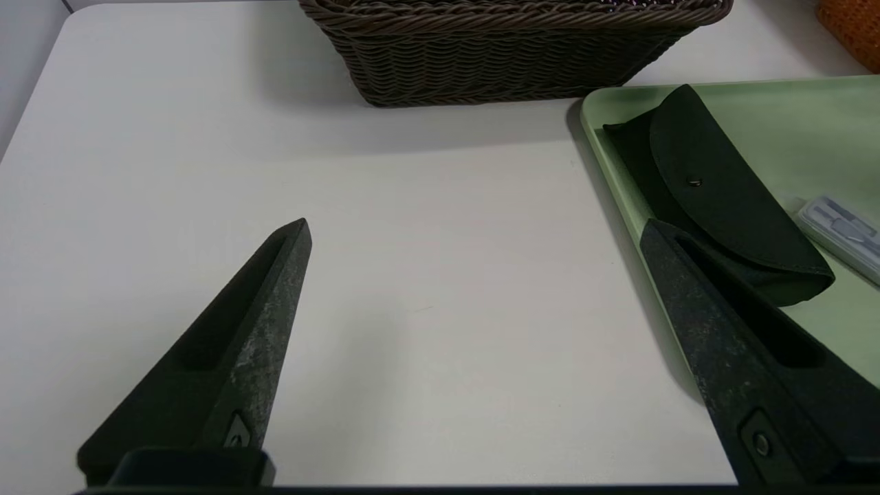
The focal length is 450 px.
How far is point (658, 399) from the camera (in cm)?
25.2
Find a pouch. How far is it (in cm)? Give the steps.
Pixel: (715, 199)
Edges: (644, 114), (790, 304)
Apparent size = sqrt((790 - 644)^2 + (304 - 114)^2) = 240 px
Real size: about 16.2 cm
Distance = focal length * real size / apparent size = 450 * 16.2 / 240 = 30.4 cm
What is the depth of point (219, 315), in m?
0.084
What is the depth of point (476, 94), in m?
0.357
